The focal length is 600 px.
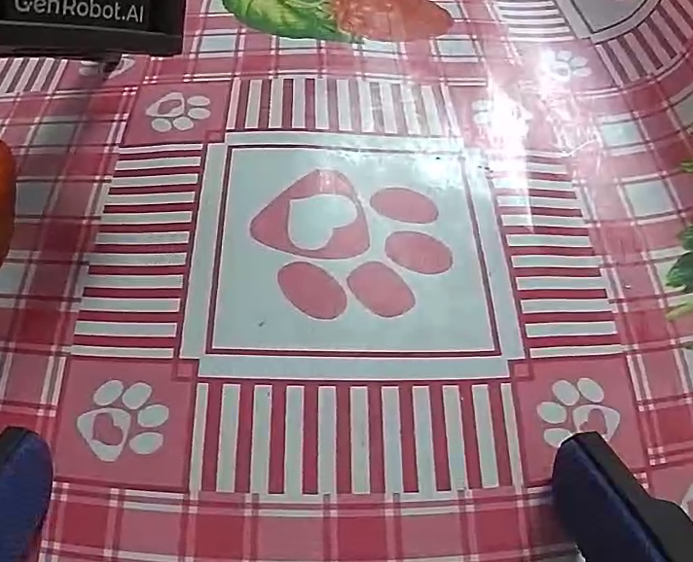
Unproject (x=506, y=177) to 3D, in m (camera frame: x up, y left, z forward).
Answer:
(0.029, -0.045, 0.162)

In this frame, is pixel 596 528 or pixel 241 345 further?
pixel 241 345

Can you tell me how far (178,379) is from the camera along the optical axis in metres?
0.123

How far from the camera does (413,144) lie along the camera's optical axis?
0.167m

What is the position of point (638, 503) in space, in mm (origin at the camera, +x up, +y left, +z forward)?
(-36, -48, 84)

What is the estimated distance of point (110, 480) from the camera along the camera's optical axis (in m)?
0.109

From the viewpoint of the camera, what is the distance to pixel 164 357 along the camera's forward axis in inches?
4.96

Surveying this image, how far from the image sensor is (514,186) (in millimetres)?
160

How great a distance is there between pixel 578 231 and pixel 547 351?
39 mm

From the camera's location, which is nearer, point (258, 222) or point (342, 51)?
point (258, 222)

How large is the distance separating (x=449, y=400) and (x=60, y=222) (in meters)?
0.106

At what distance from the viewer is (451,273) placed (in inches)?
5.64

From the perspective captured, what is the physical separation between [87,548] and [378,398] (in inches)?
2.64

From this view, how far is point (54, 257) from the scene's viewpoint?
0.451 feet

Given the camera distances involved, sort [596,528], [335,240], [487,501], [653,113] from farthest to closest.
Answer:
[653,113], [335,240], [487,501], [596,528]

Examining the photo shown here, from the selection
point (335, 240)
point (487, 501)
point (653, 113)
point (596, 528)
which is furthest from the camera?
point (653, 113)

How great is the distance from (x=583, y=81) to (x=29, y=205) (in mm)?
180

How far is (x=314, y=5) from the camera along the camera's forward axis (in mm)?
206

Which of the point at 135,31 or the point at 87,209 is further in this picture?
the point at 87,209

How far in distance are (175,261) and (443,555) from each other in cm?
9.0

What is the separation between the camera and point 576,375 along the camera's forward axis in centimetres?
12.9

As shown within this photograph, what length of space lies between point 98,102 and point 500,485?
157 mm

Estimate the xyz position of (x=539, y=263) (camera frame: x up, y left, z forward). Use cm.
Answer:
(0.4, -4.9, 14.6)
